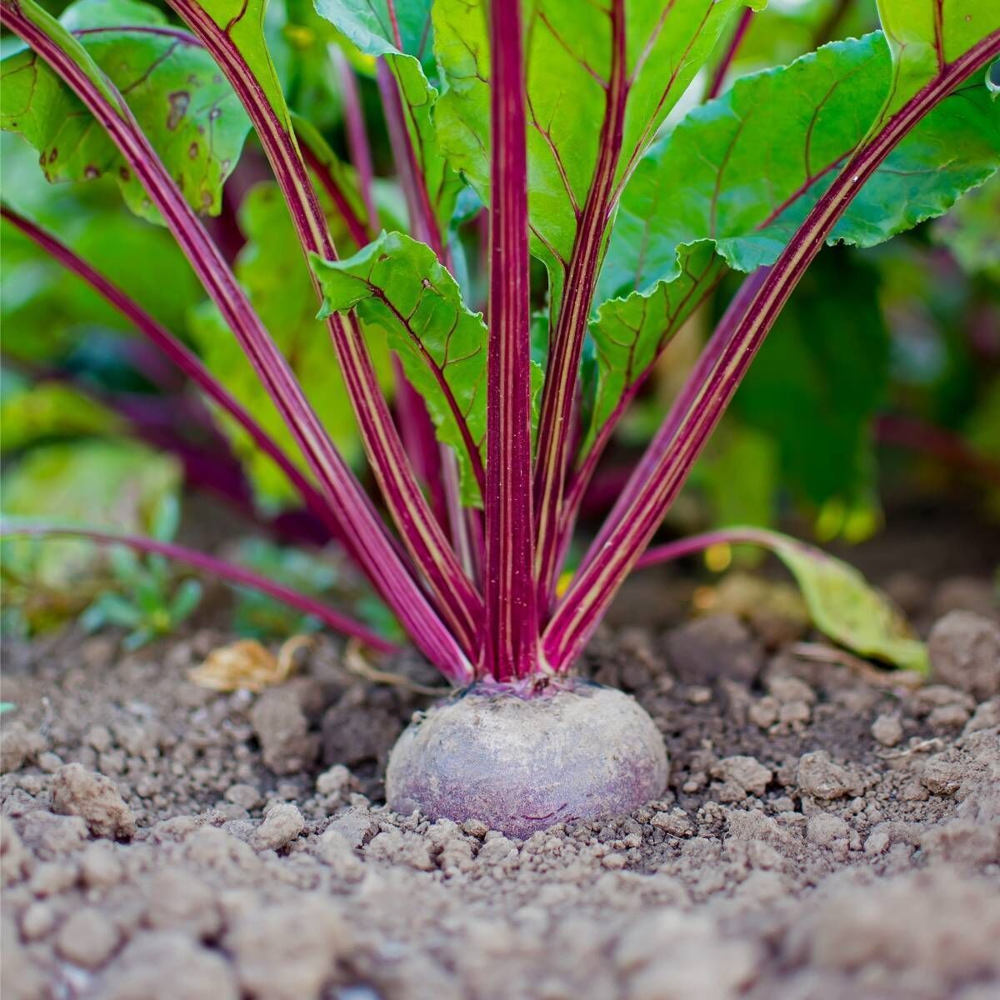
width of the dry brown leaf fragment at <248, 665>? 1.7 cm
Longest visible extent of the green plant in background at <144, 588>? 5.1 cm
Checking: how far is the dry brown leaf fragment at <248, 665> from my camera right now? 44.8 cm
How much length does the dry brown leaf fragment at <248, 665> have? 3.8 cm
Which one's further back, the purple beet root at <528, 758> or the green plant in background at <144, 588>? the green plant in background
